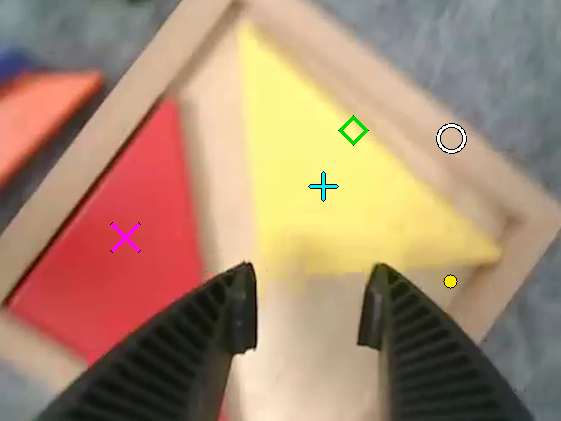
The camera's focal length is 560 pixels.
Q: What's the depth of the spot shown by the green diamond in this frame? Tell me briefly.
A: Depth: 0.164 m.
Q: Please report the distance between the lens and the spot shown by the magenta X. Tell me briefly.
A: Somewhere near 0.159 m.
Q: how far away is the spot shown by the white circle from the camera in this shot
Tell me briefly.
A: 0.164 m or so.
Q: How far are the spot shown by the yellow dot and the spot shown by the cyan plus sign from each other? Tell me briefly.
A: Estimated: 0.050 m.
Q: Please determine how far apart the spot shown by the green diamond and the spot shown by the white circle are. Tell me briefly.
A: Roughly 0.029 m in a straight line.
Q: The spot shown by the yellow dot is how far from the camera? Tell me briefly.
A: Roughly 0.174 m from the viewpoint.
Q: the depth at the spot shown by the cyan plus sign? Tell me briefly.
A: It's about 0.164 m away.
